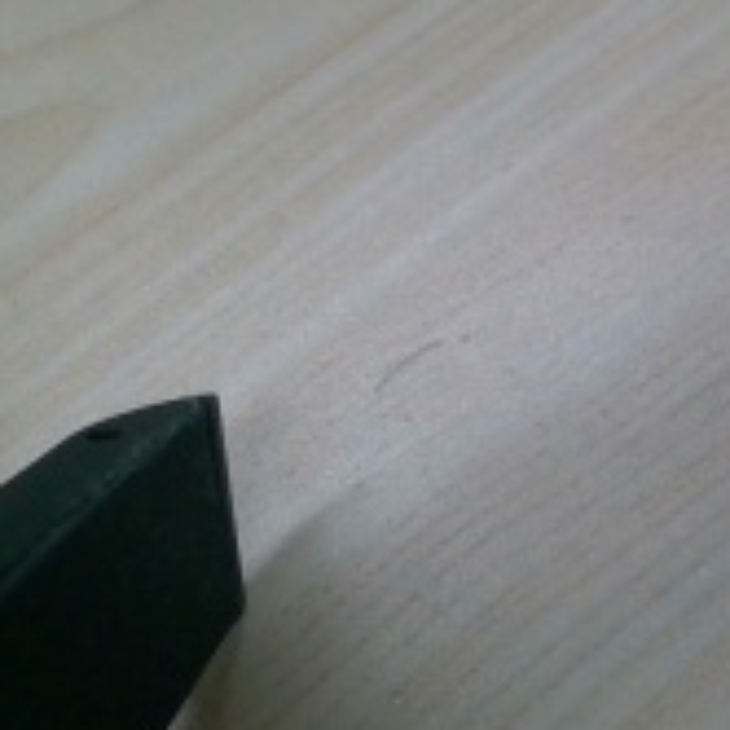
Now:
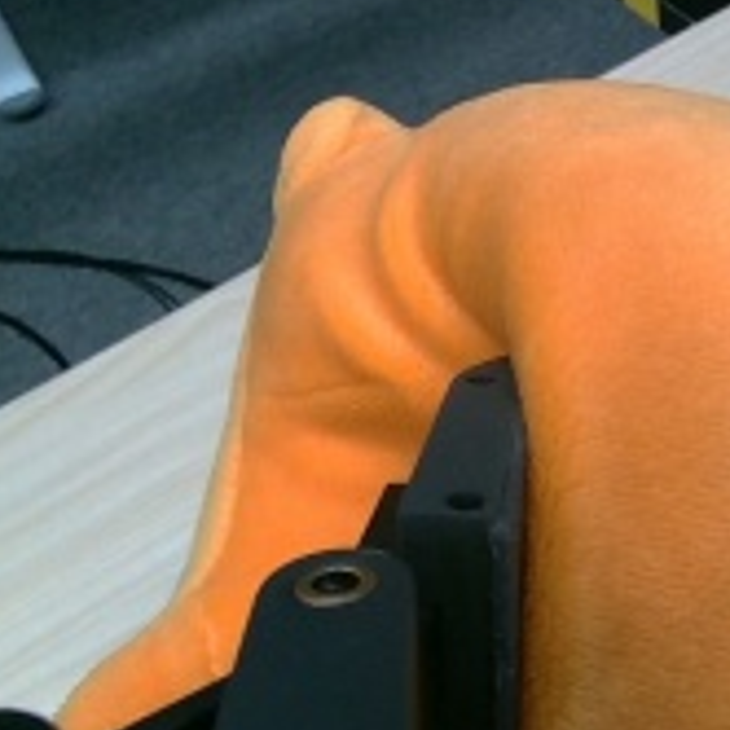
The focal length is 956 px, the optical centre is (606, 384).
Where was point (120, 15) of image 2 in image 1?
out of view
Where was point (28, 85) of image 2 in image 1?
out of view
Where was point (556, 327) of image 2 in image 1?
out of view
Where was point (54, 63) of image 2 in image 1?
out of view
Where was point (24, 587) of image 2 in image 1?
out of view
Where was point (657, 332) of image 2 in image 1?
out of view
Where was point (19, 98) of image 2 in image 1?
out of view
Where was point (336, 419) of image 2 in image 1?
out of view
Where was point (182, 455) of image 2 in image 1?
out of view
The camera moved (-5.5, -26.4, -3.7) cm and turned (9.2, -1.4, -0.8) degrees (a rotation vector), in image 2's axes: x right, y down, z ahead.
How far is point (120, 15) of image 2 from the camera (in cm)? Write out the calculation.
Match in image 1: out of view, so can't triangulate
Depth by eye ≈ 155.8 cm
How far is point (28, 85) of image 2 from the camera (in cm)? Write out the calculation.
Match in image 1: out of view, so can't triangulate
Depth by eye ≈ 139.5 cm
